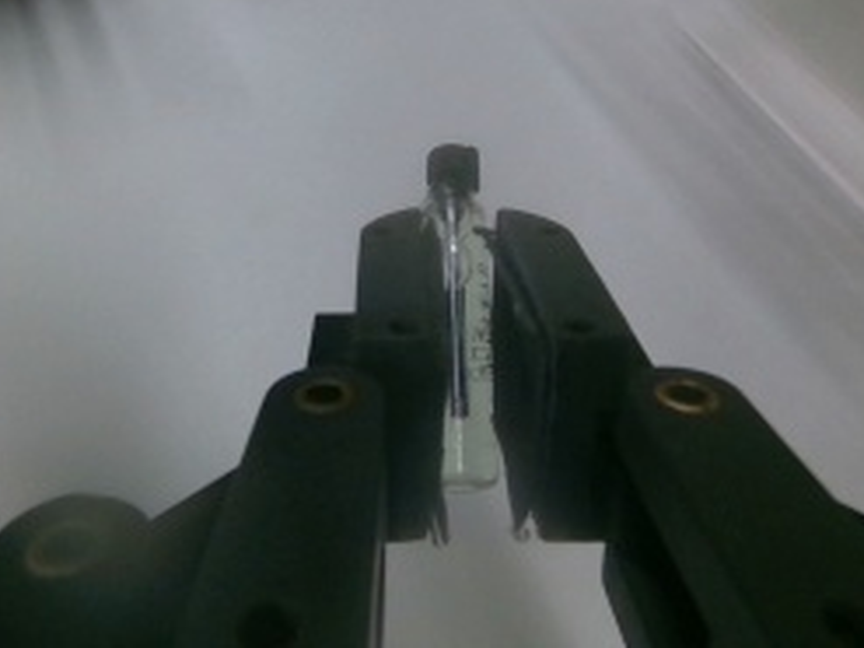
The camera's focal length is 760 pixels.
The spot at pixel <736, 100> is 0.0 cm above the work surface.
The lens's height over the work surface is 18.4 cm.
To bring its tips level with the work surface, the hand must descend 8.8 cm.
